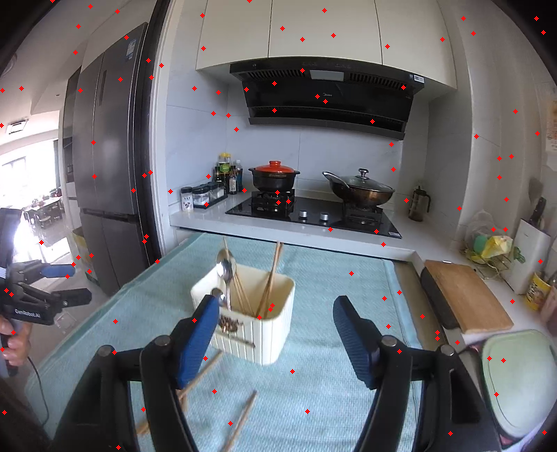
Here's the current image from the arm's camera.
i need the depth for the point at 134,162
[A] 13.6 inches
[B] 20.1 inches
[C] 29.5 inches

[C]

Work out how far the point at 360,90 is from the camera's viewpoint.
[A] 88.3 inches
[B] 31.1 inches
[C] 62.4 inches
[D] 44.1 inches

[B]

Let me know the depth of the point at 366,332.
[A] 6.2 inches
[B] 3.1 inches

[B]

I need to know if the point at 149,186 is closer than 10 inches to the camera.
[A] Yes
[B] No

[B]

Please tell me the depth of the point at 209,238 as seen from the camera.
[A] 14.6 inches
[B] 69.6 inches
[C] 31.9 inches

[C]

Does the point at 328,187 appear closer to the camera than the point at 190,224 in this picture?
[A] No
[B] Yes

[A]

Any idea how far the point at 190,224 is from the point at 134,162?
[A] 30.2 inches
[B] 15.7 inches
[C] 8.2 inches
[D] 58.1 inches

[B]

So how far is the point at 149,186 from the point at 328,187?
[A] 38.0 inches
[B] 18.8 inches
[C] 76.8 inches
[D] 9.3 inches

[A]

